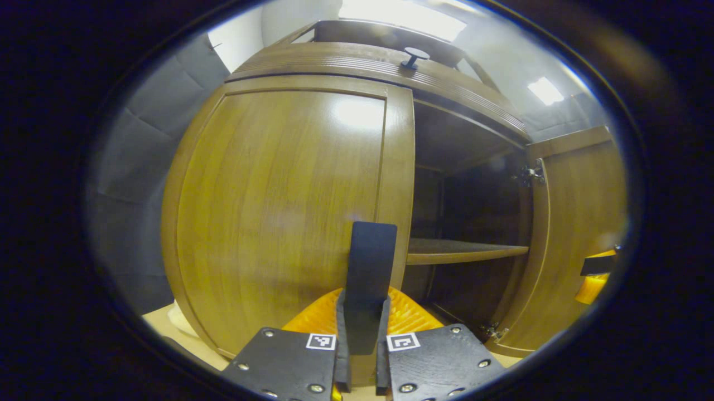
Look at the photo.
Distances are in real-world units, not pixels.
> Pixel 327,283 from pixel 252,107, distance?
0.182 m
> At what distance from the camera does pixel 268,151 appear?
0.120 m
> In this picture, how far from the camera is pixel 321,159?
0.125 m
> Say the depth of pixel 323,177.
0.123 m
> I need to know if pixel 252,107 is closer than 0.3 m to the camera.
yes
> Find the distance between pixel 292,244 and the camera.
0.115 m
